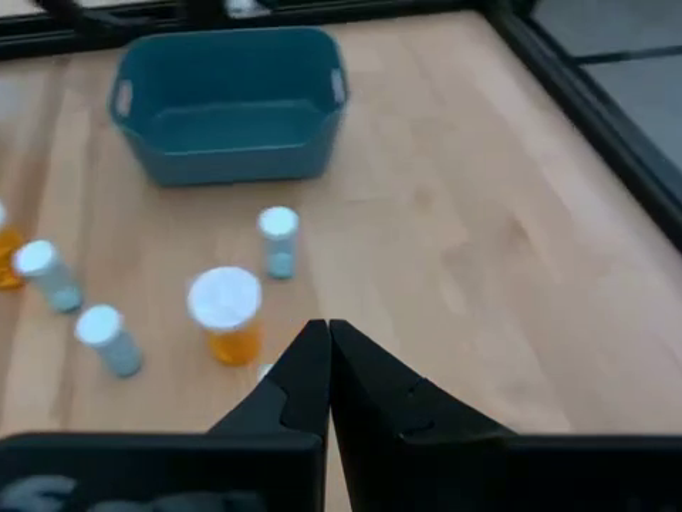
Operator: Horizontally in the photo, is the path from the white-capped bottle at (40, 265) to the smooth teal plastic bin at (229, 97) to the right or to the left?
Robot: right
Operator: To get the smooth teal plastic bin at (229, 97) over to the white-capped bottle, would it have to move closer to the camera or farther from the camera?
Robot: closer
